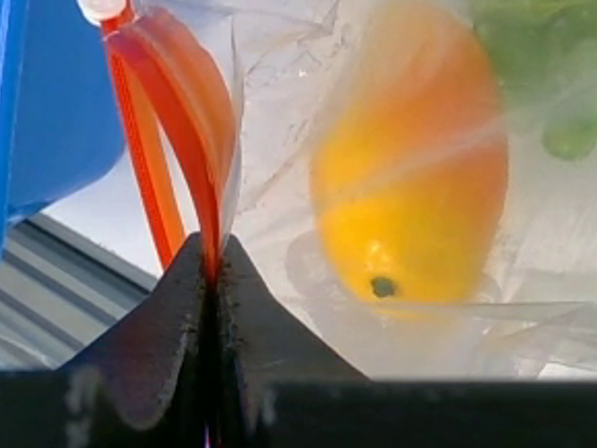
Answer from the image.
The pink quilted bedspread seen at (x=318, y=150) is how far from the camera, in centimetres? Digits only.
not in this picture
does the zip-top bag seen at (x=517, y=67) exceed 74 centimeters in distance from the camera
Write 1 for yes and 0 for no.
0
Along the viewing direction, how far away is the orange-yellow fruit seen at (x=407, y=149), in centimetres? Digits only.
24.6
